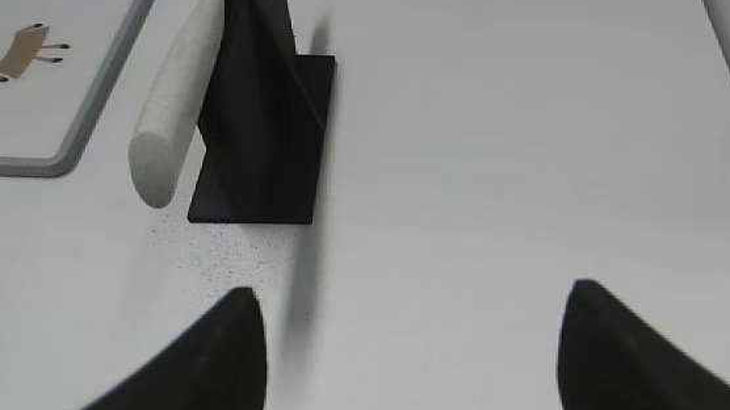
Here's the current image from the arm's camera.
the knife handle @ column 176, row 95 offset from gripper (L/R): 97 millimetres left
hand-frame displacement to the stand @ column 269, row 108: 87 millimetres left, 41 millimetres down and 297 millimetres forward
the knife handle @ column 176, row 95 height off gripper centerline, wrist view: 2 millimetres up
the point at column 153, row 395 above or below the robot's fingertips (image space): below
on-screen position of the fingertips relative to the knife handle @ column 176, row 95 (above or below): below
